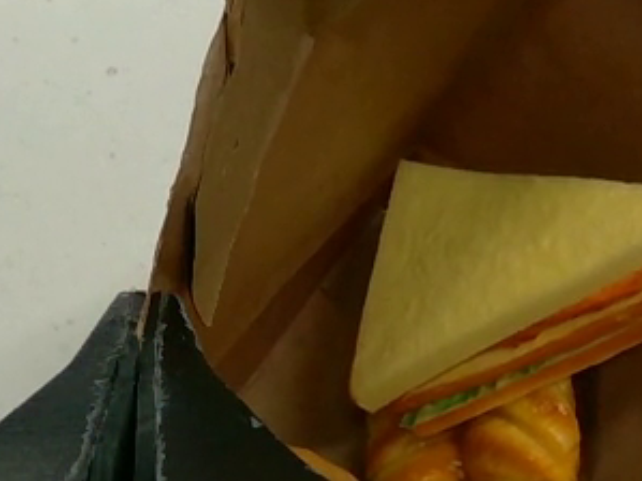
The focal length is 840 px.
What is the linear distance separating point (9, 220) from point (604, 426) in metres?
0.333

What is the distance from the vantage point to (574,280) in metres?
0.318

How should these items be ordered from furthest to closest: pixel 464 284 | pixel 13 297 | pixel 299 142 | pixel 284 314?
pixel 13 297 → pixel 284 314 → pixel 464 284 → pixel 299 142

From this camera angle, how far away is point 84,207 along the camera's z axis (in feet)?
1.622

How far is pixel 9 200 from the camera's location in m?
0.492

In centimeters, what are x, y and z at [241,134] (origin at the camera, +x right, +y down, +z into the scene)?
(-1.7, -2.2, 17.2)

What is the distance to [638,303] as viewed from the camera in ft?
1.039

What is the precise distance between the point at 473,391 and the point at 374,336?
0.044 m

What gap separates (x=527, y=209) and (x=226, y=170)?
20.0cm

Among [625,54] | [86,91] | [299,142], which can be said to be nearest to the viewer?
[299,142]

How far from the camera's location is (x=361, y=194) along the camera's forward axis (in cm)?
36.3

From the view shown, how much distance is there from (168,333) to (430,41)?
191 mm

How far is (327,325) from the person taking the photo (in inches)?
15.40

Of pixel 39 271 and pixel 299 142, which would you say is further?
pixel 39 271

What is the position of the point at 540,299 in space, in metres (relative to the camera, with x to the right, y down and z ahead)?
(0.079, 0.021, 0.323)

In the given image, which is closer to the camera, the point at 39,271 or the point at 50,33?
the point at 39,271

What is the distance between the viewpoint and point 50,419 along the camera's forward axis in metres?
0.088

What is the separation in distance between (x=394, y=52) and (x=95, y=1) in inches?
16.83

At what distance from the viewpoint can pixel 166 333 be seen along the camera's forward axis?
120 mm

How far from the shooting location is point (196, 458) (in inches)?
3.15

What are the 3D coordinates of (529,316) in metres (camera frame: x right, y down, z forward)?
(0.076, 0.027, 0.326)

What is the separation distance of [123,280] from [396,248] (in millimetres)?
173

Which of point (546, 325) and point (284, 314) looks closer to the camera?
point (546, 325)
